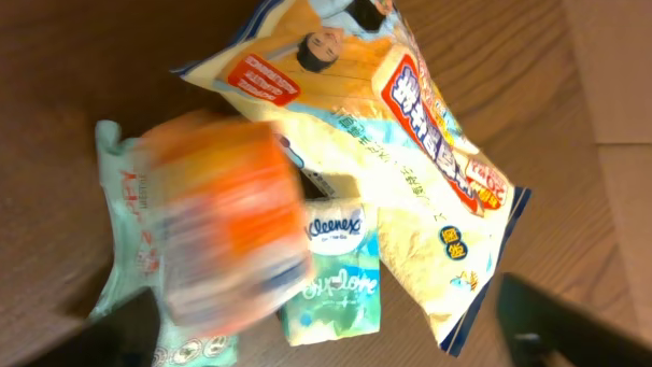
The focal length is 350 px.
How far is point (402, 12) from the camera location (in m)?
0.234

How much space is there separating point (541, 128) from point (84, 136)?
0.345m

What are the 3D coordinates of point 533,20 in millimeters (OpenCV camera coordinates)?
(179, -140, 302)

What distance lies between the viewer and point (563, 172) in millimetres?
335

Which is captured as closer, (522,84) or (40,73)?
(40,73)

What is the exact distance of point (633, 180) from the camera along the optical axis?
0.358 m

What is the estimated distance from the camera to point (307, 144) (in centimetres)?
15.8

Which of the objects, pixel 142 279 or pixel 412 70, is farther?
pixel 412 70

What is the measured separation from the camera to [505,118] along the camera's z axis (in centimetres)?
29.1

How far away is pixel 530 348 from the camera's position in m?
0.080

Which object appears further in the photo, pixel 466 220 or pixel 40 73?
pixel 466 220

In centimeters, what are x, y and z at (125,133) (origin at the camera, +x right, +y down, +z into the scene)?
(-9.4, -2.3, 16.1)

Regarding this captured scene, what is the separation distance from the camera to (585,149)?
0.353 m

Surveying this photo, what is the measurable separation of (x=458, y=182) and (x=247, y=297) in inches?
5.29

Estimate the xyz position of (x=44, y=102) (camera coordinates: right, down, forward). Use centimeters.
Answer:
(-12.1, -3.5, 14.6)

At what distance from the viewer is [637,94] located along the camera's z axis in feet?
1.050

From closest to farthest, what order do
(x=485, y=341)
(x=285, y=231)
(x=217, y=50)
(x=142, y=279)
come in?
(x=285, y=231) → (x=142, y=279) → (x=217, y=50) → (x=485, y=341)

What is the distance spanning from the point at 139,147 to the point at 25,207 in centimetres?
5.9

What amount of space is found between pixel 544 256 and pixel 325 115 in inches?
11.41

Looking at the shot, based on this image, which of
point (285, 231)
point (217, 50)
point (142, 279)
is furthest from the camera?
point (217, 50)

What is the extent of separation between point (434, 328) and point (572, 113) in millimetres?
269

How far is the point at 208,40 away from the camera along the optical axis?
0.579 feet

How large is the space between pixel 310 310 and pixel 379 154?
3.47 inches
